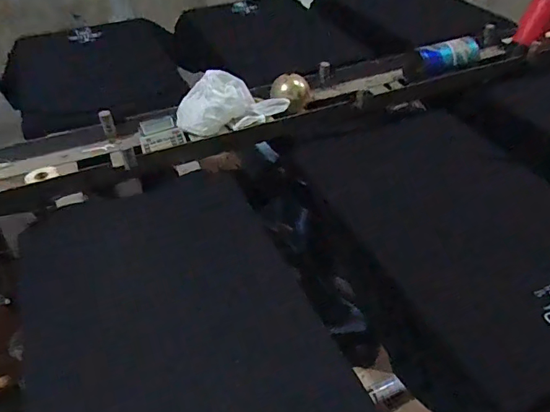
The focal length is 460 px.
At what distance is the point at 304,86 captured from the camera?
3.572ft

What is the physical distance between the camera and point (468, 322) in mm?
1066

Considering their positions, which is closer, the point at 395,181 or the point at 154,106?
the point at 395,181

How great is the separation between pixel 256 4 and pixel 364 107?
34.76 inches

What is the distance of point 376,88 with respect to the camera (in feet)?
3.992

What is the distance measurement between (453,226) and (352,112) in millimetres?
365

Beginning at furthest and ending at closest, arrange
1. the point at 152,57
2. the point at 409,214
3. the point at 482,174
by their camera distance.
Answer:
the point at 152,57 > the point at 409,214 > the point at 482,174

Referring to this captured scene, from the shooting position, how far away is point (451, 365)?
1.107m

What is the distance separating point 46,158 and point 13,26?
129.2 cm

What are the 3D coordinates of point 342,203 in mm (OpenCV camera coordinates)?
(180, -6, 1210)

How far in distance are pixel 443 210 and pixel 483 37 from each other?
63.9cm

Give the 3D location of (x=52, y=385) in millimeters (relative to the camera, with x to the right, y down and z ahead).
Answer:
(-586, 472, 1202)

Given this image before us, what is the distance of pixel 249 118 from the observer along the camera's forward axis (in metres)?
1.028

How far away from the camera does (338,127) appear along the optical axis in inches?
45.89

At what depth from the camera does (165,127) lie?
1.057 m

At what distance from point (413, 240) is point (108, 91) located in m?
1.087

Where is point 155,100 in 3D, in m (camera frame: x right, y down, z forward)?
(-0.388, -0.344, 1.487)

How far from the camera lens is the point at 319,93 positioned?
4.218 ft

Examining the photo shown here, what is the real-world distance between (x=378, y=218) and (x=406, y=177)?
12.9 cm

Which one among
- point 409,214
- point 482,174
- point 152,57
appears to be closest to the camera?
point 482,174

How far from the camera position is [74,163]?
1.005m

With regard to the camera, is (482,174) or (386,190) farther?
(386,190)

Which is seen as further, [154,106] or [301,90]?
[154,106]
